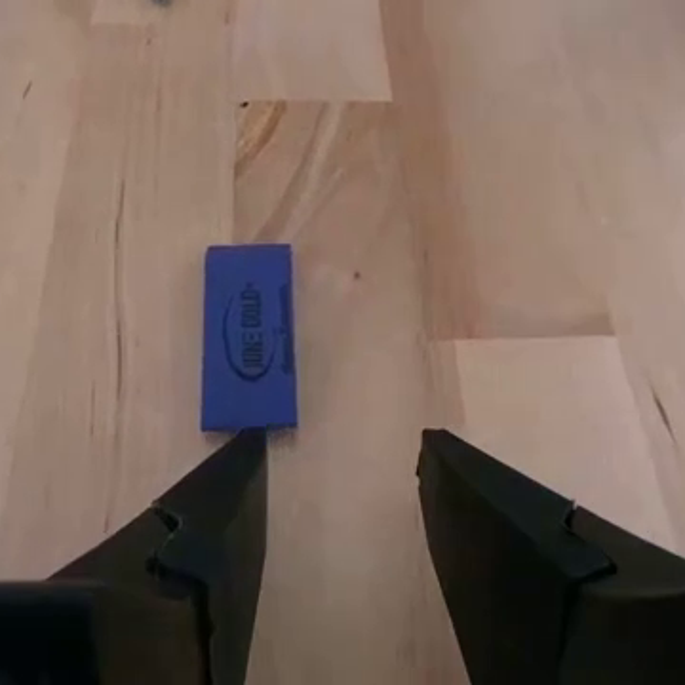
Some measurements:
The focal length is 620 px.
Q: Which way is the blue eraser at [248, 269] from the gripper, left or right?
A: left
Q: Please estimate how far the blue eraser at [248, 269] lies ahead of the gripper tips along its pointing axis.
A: 4.8 centimeters
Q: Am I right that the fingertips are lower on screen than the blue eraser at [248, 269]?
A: yes
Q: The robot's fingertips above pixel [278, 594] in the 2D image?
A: yes
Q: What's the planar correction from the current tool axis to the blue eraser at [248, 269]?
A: 2.1 centimeters left / 2.1 centimeters up
